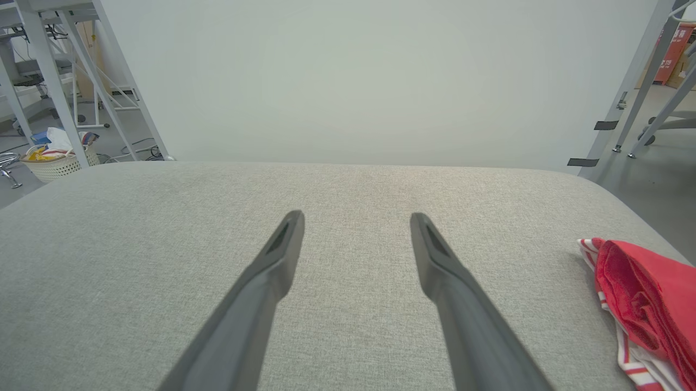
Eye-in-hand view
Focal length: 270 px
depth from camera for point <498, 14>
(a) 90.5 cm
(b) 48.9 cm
b

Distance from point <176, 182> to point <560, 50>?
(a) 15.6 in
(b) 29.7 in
b

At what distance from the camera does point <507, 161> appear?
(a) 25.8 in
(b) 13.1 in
a

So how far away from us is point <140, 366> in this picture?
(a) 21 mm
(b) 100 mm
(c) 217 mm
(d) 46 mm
c

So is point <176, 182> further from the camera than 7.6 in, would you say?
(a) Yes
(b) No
a

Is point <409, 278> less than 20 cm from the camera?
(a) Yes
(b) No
b

